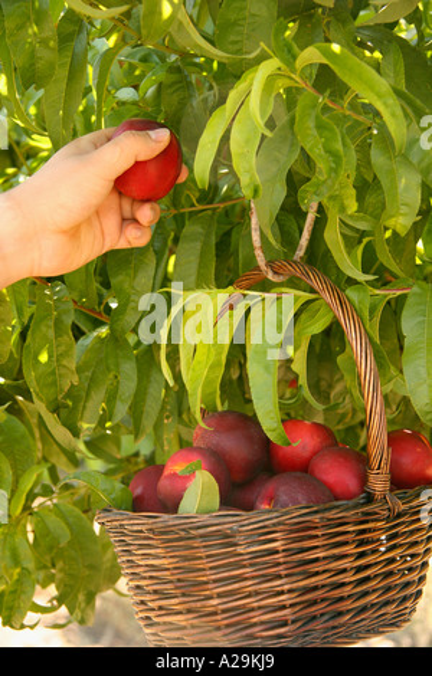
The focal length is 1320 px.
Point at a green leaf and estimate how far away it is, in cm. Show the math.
Pixel: (268, 358)
Endpoints: (267, 435), (270, 297)
Span in the image = √((270 - 267)² + (435 - 297)²) = 138 px
True span ≈ 10.9 cm
Distance from the camera = focal length × true span / span in the image = 1320 × 10.9 / 138 = 104.3 cm
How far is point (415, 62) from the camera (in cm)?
112.9
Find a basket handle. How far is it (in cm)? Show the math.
Pixel: (363, 367)
Endpoints: (294, 261), (401, 508)
Span in the image = √((401 - 294)² + (508 - 261)²) = 269 px
True span ≈ 21.0 cm
Distance from the camera = focal length × true span / span in the image = 1320 × 21.0 / 269 = 103.0 cm
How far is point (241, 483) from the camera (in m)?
1.15
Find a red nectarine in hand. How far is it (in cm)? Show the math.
Pixel: (153, 169)
Endpoints: (149, 200), (153, 120)
Span in the image = √((153 - 149)² + (200 - 120)²) = 80 px
True span ≈ 7.0 cm
Distance from the camera = focal length × true span / span in the image = 1320 × 7.0 / 80 = 115.5 cm
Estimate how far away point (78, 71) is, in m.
1.17
